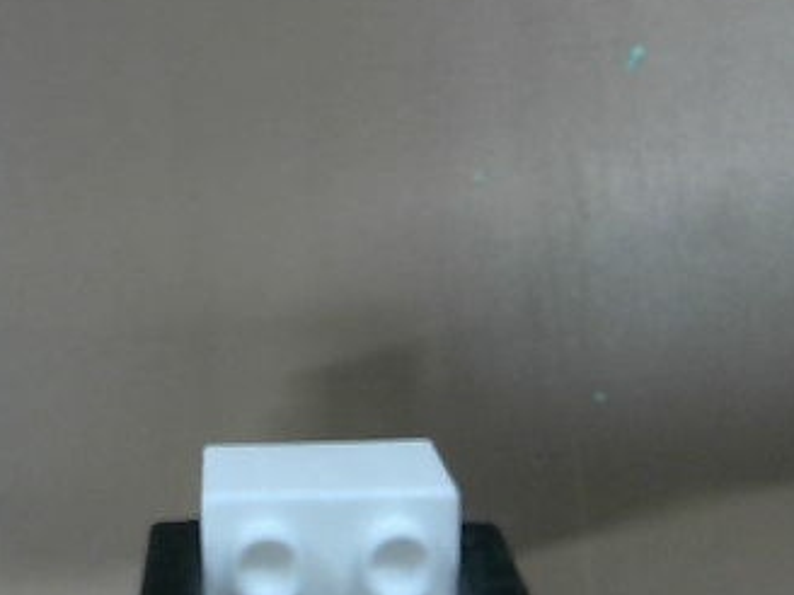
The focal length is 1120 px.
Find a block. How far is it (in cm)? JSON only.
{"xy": [325, 538], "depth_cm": 14.1}
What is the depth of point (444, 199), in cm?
17.3
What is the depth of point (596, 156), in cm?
17.2
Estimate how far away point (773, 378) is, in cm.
17.7
